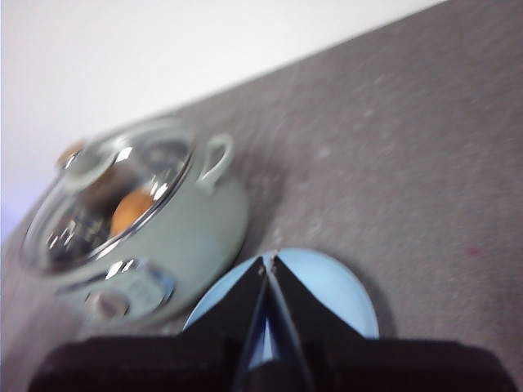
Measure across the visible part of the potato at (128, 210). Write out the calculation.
Actual size: about 6.0 cm
Edges: (110, 228), (147, 192)
Apparent size = sqrt((147 - 110)^2 + (228 - 192)^2) = 52 px
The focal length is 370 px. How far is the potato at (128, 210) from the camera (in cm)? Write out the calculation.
Distance = focal length * actual size / apparent size = 370 * 6.0 / 52 = 42.7 cm
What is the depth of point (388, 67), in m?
0.576
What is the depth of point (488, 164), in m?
0.367
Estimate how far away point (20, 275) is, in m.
0.691
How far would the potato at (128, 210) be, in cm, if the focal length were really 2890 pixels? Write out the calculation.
Distance = focal length * actual size / apparent size = 2890 * 6.0 / 52 = 333.5 cm
